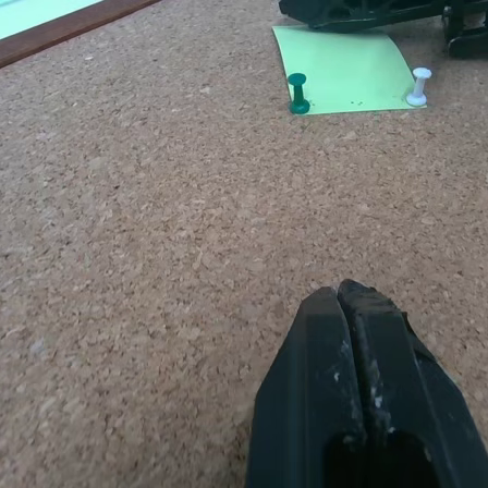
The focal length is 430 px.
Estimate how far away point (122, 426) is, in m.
0.09
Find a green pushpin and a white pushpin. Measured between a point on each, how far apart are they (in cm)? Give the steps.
Green pushpin: at (299, 94), depth: about 15.4 cm
White pushpin: at (419, 87), depth: about 16.1 cm
Gap across the image: about 4.6 cm
Depth gap = 16.1 - 15.4 = 0.7 cm
Total distance = sqrt(gap across the image^2 + depth gap^2) = sqrt(4.6^2 + 0.7^2) = 4.7 cm
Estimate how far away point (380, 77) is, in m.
0.18
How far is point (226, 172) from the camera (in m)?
0.14
